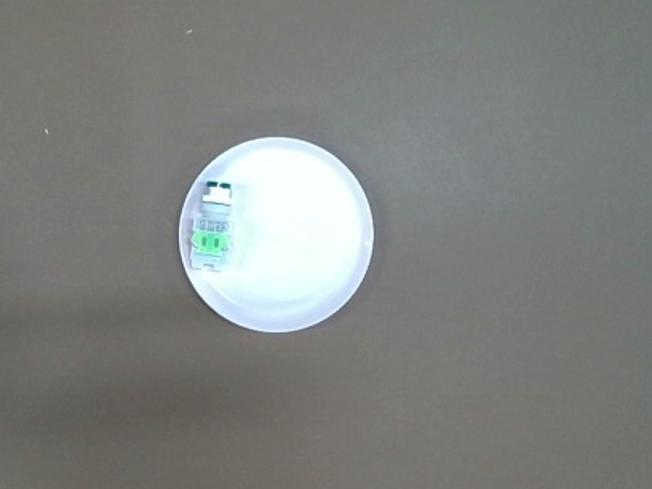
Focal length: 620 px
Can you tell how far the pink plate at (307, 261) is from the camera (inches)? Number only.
23.8
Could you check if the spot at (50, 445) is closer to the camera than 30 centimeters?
no
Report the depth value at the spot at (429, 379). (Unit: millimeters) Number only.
623
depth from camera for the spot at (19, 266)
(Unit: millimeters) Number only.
585
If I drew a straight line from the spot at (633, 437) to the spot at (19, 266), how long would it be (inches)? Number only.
25.2
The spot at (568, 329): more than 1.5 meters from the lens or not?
no
